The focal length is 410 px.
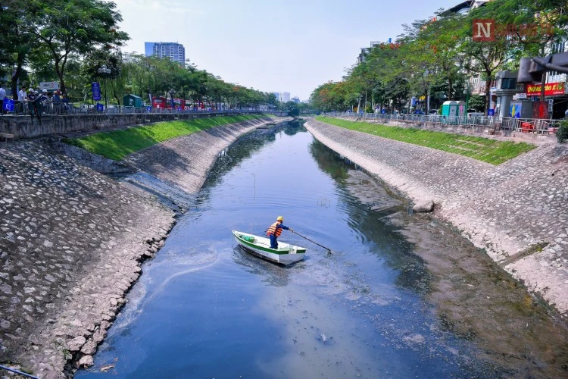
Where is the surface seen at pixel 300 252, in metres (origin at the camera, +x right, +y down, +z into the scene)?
(0.80, 3.06, 20.06)

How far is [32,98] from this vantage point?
26047 millimetres

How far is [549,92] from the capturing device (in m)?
48.4

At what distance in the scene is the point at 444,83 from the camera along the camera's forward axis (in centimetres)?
6525

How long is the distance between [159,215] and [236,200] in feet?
27.5

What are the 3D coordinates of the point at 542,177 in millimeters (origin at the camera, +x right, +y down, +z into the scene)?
(15038, -683, 23828)

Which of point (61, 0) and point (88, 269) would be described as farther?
point (61, 0)

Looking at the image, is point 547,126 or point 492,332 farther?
point 547,126

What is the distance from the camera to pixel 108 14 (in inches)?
1497

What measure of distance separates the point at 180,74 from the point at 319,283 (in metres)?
69.0

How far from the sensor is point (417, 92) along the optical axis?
66.4 m

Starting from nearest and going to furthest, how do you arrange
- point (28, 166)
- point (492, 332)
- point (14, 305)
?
1. point (14, 305)
2. point (492, 332)
3. point (28, 166)

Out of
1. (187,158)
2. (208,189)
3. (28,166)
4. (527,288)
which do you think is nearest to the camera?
(527,288)

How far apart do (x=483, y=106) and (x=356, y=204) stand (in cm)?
4883

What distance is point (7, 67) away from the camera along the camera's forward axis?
3572 cm

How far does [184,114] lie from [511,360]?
67.3m

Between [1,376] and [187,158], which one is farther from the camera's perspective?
[187,158]

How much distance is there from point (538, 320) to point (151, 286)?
15.0 m

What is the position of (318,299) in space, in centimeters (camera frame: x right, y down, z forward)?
(140, 448, 1667)

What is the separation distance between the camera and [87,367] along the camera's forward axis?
1187 centimetres

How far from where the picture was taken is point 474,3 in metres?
79.6

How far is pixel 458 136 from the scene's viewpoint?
40.9 metres

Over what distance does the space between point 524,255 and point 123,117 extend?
1561 inches
